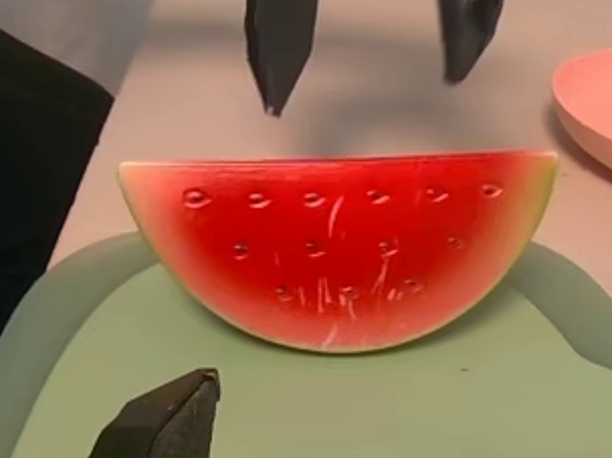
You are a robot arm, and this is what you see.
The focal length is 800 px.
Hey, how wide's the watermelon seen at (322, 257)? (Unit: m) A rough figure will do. ~0.06 m
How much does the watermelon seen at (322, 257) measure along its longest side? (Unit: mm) ~117 mm
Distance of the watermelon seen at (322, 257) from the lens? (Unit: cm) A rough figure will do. ~26 cm
